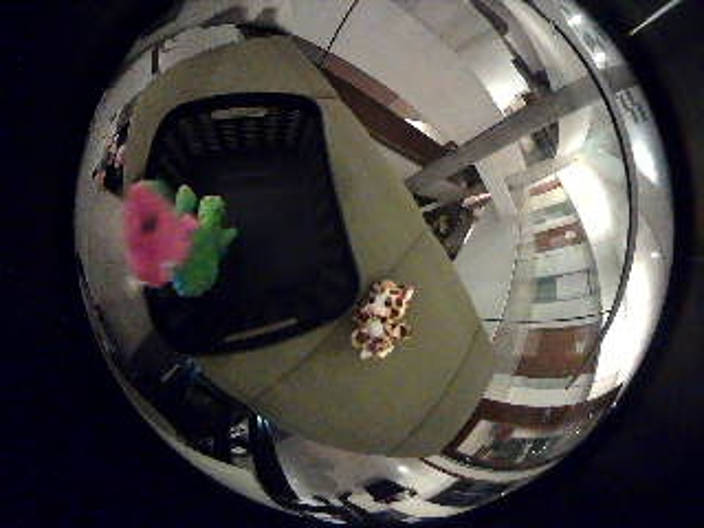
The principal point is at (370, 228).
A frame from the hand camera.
The 3D distance between the spot at pixel (287, 93) and the spot at pixel (493, 188) comes to 5.32 m.
Seen from the camera, of the spot at pixel (485, 344) and the spot at pixel (287, 93) the further one is the spot at pixel (485, 344).
The spot at pixel (313, 337) and the spot at pixel (410, 119) sit about 5.84 m from each other.
When the spot at pixel (313, 337) and the spot at pixel (493, 188) are compared by camera distance, the farther is the spot at pixel (493, 188).
distance from the spot at pixel (414, 102) to the spot at pixel (485, 344) is roughly 4.31 m
